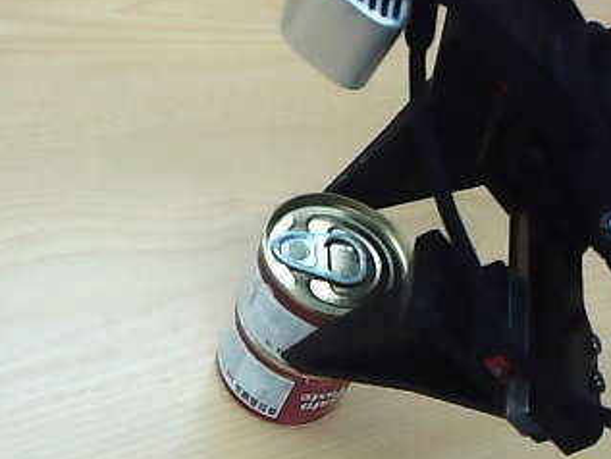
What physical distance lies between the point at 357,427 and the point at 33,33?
0.260m

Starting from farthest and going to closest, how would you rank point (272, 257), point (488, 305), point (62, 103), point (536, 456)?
point (62, 103) → point (536, 456) → point (272, 257) → point (488, 305)

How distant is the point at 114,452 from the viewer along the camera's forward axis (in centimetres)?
30.6

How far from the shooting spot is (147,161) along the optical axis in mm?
414

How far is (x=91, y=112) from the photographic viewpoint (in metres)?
0.425

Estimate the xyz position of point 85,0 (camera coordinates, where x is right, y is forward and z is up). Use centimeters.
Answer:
(-11.8, 48.5, 12.2)

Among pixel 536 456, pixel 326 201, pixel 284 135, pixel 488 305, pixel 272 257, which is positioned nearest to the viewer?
pixel 488 305

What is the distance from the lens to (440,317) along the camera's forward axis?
23.3cm

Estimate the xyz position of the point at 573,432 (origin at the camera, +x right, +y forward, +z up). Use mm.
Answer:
(69, 222, -52)

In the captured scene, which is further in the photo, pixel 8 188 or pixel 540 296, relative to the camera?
pixel 8 188

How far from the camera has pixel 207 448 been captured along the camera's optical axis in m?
0.318

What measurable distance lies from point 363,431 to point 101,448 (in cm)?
10.4

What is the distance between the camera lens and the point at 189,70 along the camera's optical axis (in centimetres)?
47.2

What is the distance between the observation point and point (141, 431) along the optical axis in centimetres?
31.5

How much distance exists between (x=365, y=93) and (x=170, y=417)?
25.2cm

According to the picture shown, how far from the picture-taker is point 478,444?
359 millimetres

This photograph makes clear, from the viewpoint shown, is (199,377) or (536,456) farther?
(536,456)

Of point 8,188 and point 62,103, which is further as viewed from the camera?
point 62,103

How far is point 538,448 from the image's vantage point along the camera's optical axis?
36.7 cm

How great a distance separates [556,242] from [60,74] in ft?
0.927

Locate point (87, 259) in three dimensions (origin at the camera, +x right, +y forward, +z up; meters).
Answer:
(-0.090, 0.362, -0.012)

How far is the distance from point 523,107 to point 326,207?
10.2 cm

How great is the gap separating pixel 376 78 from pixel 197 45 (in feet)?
0.352
